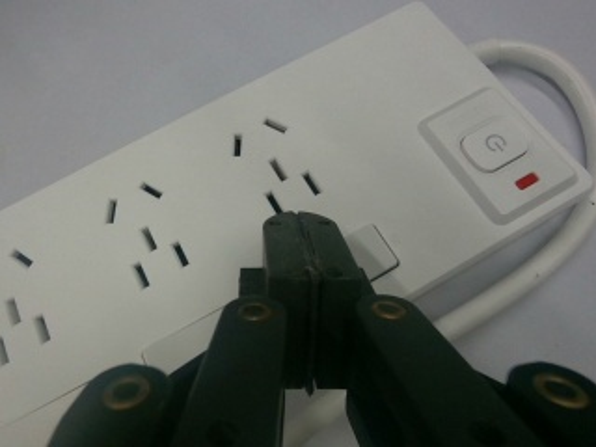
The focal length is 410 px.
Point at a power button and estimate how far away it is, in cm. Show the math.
Location: (494, 144)
Endpoints: (483, 126), (508, 163)
Size in pixels = √((508 - 483)² + (163 - 126)²) = 45 px
Actual size ≈ 1.3 cm
Depth = focal length × actual size / size in pixels = 410 × 1.3 / 45 = 11.8 cm
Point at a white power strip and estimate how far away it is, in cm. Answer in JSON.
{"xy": [380, 136], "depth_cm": 12.5}
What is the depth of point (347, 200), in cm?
11.9
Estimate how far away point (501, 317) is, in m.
0.127
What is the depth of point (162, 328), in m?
0.112
